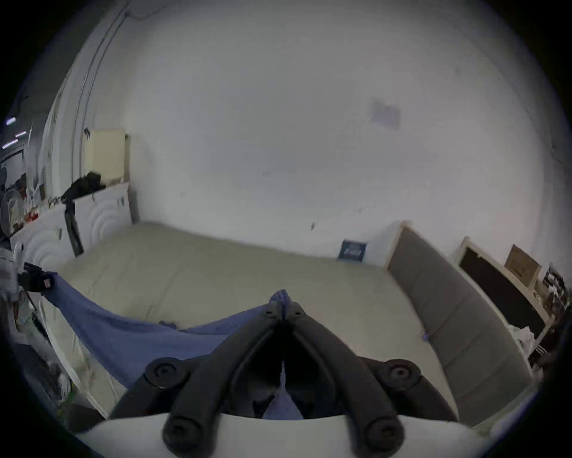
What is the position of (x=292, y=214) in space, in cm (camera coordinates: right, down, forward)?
(4.1, -9.6, 107.3)

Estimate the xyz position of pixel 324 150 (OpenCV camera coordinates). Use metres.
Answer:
(0.227, -0.474, 0.927)

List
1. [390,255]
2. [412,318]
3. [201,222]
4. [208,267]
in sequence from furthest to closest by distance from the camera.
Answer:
[201,222] > [390,255] > [208,267] > [412,318]

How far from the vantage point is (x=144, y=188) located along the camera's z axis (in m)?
1.121

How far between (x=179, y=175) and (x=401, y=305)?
162.5 cm

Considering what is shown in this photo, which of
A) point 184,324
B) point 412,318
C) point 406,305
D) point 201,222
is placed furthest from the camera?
point 201,222

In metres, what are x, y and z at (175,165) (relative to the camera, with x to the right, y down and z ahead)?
(-0.825, -0.480, 1.031)

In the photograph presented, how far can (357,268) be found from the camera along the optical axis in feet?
3.538

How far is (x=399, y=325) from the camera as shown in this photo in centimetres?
56.0

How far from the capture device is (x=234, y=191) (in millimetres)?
1060

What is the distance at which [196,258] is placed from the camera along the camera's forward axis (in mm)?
943

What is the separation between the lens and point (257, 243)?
1.158 m

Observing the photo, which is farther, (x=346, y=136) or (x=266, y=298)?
(x=346, y=136)

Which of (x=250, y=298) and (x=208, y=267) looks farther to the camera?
(x=208, y=267)

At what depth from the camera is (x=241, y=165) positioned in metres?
0.999

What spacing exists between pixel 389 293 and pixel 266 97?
1374 mm

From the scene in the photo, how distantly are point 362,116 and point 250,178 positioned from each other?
2.671 feet

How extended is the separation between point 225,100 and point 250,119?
248 millimetres

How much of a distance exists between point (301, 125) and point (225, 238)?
0.912 metres

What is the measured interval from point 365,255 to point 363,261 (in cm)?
5.1

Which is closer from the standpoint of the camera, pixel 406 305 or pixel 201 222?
pixel 406 305

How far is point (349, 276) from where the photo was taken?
0.968 meters

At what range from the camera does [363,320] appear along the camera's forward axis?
0.628 m
